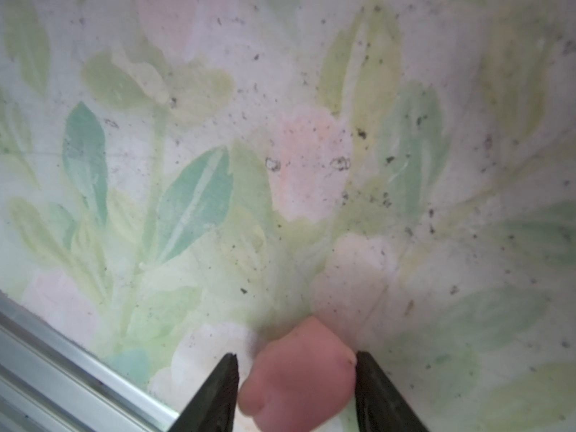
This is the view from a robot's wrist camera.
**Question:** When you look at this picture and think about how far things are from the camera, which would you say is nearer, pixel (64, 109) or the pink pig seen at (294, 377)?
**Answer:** pink pig seen at (294, 377)

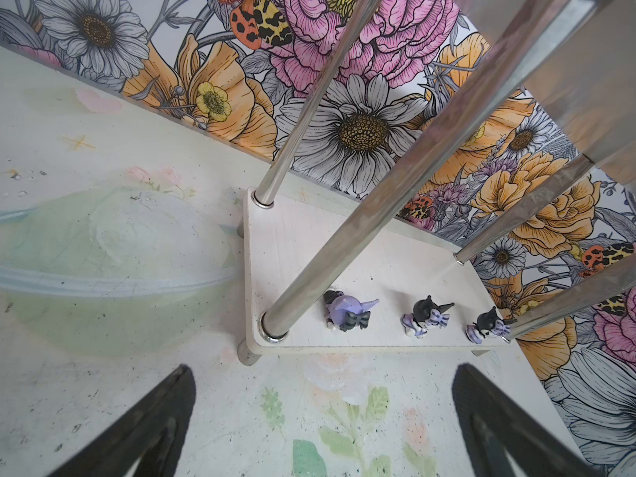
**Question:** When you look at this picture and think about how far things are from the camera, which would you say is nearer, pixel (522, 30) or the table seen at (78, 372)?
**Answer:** pixel (522, 30)

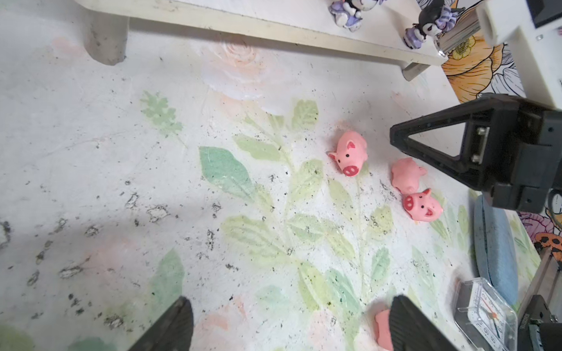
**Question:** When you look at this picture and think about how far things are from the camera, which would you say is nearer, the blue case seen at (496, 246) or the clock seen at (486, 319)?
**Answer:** clock

